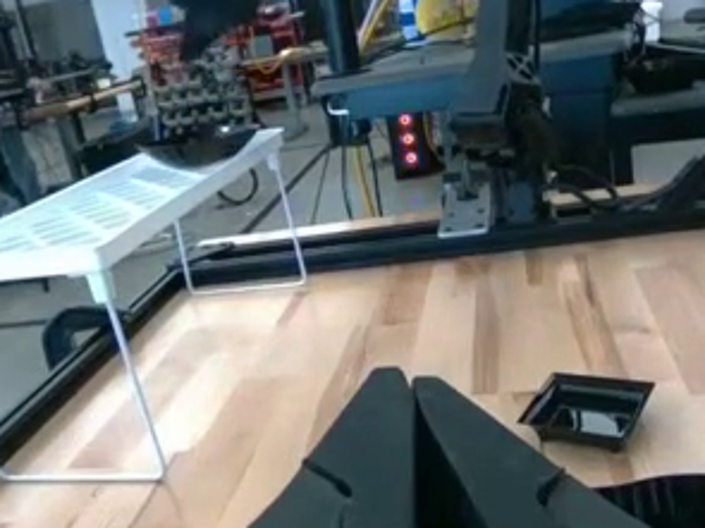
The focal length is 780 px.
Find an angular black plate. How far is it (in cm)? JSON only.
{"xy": [589, 407], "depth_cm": 42.7}
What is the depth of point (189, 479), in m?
0.456
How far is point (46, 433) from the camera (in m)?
0.547
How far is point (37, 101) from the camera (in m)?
3.978
